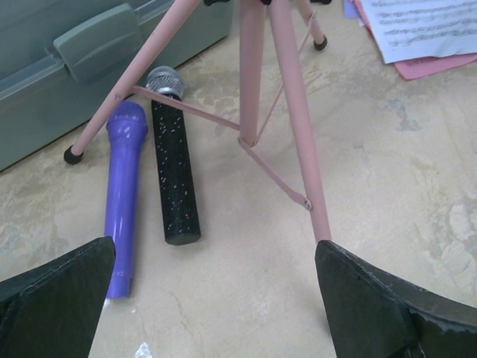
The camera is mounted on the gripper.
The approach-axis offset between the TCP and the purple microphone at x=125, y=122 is 24.6 cm.
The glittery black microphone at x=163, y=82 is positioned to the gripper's left.
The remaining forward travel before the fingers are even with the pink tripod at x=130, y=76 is 18.9 cm.
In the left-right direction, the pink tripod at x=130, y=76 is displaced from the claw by 8.0 cm left.
